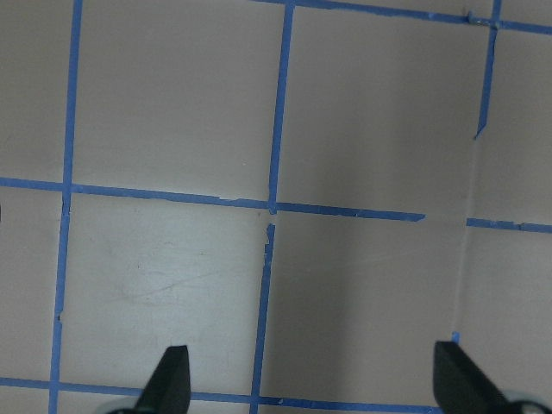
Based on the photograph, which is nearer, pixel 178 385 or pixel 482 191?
pixel 178 385

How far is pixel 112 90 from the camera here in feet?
1.511

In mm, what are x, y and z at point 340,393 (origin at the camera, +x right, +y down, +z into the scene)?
(76, 227, 489)

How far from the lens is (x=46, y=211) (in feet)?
1.526

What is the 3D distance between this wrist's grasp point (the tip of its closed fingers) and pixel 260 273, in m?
0.320

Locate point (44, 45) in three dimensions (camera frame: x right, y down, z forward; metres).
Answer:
(-0.267, -0.187, 0.455)

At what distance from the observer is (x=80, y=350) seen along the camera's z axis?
1.557 feet

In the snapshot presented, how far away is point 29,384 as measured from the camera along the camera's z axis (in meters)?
0.475

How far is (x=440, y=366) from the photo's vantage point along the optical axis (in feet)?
0.458

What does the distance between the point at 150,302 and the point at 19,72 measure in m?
0.304

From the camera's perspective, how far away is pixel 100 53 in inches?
18.02

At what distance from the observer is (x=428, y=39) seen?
0.471 metres

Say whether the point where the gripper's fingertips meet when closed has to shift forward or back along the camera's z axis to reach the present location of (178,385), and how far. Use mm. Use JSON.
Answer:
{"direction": "back", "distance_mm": 28}

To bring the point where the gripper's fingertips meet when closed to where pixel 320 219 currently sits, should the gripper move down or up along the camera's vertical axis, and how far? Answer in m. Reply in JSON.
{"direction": "up", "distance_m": 0.045}

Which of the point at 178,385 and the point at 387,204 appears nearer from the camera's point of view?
the point at 178,385

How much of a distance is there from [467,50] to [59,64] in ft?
1.560

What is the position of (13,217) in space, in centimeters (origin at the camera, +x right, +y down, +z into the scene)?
(-30.8, 1.1, 46.4)

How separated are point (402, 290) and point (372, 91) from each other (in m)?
0.241

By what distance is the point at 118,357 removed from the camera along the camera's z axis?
47.7 cm

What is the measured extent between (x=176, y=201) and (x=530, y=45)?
46.0 cm

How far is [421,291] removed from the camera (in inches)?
19.16

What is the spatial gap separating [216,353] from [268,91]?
1.040 ft

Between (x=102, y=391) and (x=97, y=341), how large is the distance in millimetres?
60

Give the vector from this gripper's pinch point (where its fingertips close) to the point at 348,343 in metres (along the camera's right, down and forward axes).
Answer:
(0.073, 0.107, 0.326)
